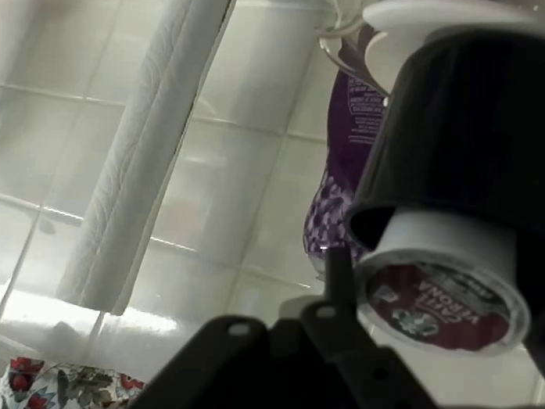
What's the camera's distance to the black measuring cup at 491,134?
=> That's 14.8 cm.
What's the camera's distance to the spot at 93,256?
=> That's 38.1 cm.
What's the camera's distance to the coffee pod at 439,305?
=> That's 14.8 cm.
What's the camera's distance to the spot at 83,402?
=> That's 40.1 cm.
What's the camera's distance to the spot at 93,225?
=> That's 38.7 cm.
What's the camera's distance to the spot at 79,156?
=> That's 53.2 cm.
